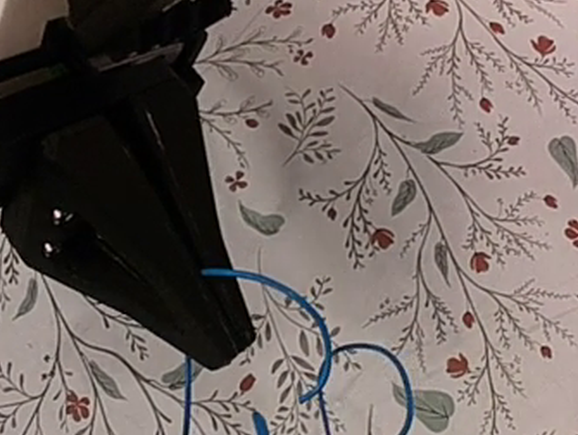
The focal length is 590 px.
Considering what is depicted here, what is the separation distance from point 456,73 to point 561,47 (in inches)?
3.02

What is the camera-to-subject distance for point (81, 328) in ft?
1.012

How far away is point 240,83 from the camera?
0.357 metres

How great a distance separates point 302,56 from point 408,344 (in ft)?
0.613

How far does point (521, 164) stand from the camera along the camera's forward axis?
314mm

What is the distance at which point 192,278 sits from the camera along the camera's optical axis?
0.158 metres

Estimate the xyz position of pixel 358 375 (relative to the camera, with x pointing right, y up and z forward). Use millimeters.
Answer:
(34, -78, 283)

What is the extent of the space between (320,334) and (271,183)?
0.089 metres

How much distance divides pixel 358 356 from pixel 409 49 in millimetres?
190

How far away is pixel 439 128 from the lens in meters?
0.329

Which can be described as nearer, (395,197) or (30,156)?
(30,156)

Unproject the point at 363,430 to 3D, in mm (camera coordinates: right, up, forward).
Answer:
(36, -103, 272)

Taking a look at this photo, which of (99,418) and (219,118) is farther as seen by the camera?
(219,118)

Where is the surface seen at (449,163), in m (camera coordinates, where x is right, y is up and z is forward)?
(0.090, 0.030, 0.320)

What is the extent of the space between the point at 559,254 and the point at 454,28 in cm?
15.9

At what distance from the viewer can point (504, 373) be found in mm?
273

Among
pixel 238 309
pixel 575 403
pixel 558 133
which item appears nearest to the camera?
pixel 238 309

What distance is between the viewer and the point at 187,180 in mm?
163

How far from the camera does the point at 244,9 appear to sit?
380 millimetres

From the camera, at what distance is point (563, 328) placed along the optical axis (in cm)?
27.7

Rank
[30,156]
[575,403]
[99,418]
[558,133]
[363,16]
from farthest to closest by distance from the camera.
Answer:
[363,16] > [558,133] > [99,418] > [575,403] > [30,156]

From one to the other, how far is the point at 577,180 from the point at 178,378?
243 mm

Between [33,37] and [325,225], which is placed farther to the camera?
[325,225]
